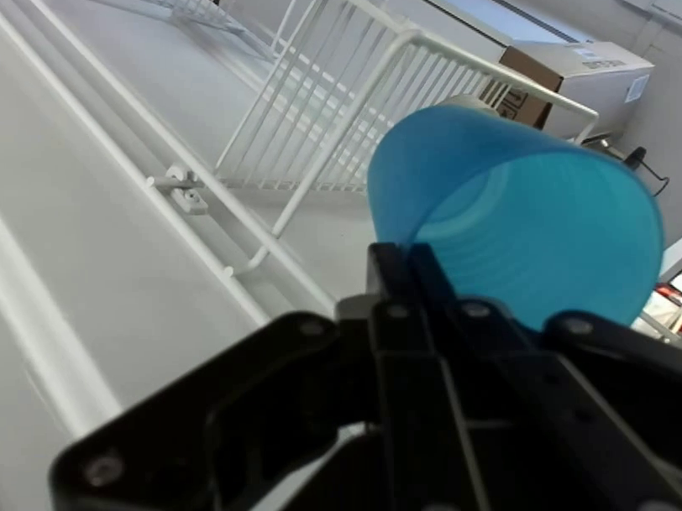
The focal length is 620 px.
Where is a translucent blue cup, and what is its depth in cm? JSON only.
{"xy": [534, 216], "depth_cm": 20.0}
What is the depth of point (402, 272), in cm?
14.8
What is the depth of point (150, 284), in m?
0.22
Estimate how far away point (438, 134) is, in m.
0.19
